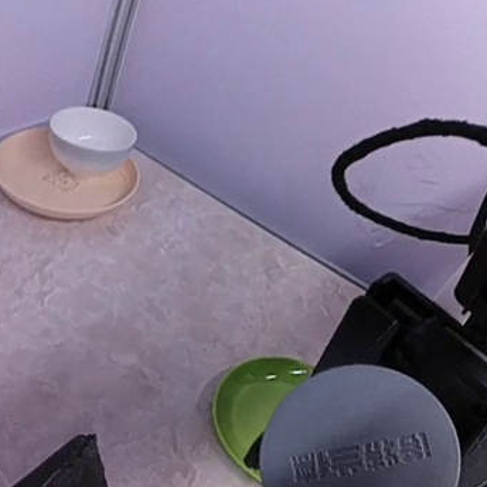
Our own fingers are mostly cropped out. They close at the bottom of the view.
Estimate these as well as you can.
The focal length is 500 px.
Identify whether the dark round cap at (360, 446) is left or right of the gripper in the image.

right

